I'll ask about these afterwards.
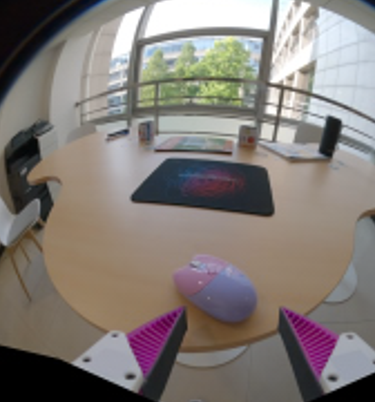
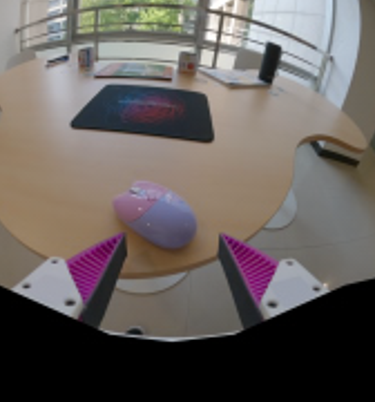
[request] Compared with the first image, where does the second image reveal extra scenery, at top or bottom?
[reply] Bottom.
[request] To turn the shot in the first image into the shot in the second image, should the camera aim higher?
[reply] No.
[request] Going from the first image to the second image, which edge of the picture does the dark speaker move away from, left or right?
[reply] Right.
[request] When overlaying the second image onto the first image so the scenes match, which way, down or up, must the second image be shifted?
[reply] Down.
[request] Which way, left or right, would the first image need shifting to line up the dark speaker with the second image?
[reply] Left.
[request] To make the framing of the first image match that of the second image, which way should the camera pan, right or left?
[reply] Right.
